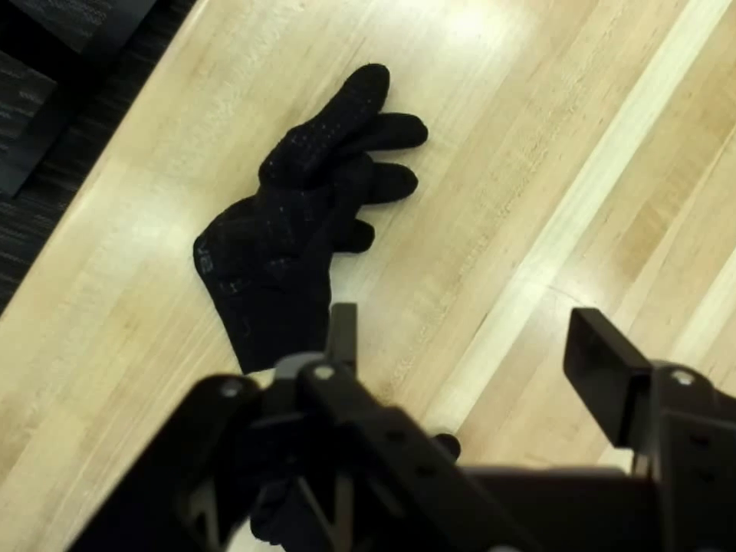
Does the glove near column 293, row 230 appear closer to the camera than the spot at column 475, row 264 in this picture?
yes
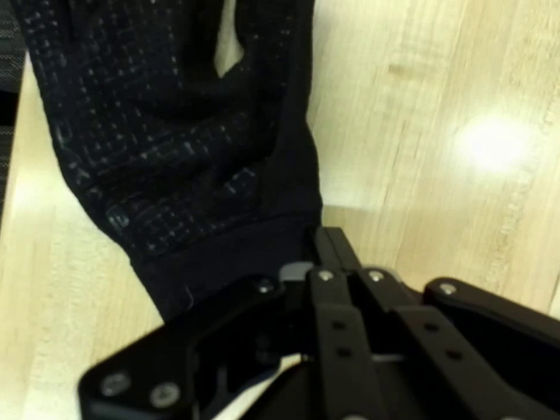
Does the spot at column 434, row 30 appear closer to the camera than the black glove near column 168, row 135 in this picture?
no
